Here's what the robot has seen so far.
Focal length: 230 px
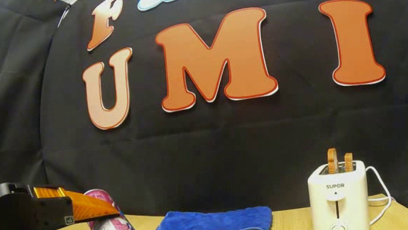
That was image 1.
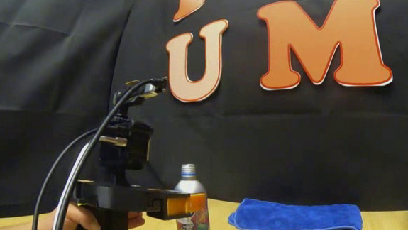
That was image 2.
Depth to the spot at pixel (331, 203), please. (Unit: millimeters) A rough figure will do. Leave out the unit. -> 489
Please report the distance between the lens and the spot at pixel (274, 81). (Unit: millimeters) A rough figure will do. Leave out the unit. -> 598
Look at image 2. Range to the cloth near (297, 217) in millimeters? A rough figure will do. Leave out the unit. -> 455
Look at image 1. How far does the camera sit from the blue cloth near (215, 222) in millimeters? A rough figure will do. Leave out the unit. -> 561
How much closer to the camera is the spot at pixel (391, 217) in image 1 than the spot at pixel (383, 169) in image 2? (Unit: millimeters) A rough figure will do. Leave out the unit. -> 86
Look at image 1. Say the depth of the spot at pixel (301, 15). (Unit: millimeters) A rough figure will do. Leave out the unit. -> 567
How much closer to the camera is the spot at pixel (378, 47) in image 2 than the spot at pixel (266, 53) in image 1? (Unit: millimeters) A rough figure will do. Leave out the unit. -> 177
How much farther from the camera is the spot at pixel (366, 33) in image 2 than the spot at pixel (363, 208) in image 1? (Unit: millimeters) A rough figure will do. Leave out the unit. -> 145
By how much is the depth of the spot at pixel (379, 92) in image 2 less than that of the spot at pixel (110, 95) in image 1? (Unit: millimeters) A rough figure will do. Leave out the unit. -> 397
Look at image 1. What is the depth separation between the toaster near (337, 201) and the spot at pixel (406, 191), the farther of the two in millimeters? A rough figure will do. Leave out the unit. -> 81
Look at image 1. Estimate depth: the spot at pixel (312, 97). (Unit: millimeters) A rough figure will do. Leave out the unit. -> 544
